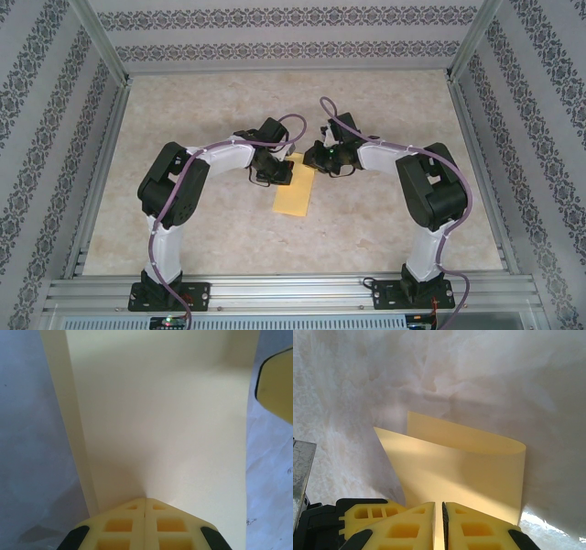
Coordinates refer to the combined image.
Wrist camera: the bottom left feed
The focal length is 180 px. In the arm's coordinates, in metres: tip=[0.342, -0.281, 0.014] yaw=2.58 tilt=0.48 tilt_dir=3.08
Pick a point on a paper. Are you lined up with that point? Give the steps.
Paper: pixel (160, 422)
Spot straight below the gripper: (144, 506)
Error right in the image ≈ 0.007 m
Error up in the image ≈ 0.043 m
Image right, in the arm's axes = (cos(yaw), sin(yaw)) = (cos(2.58), sin(2.58)) = (-0.846, 0.533)
Image up, in the arm's axes = (-sin(yaw), cos(yaw)) = (-0.533, -0.846)
Move = error right × image right + error up × image up = 0.007 × (-0.846, 0.533) + 0.043 × (-0.533, -0.846) = (-0.029, -0.033) m
New position = tip + move = (0.342, -0.281) + (-0.029, -0.033) = (0.313, -0.314) m
Length of the move = √((-0.029)² + (-0.033)²) = 0.044 m
Lined up (within 0.02 m)? 0.044 ≥ 0.02, so no
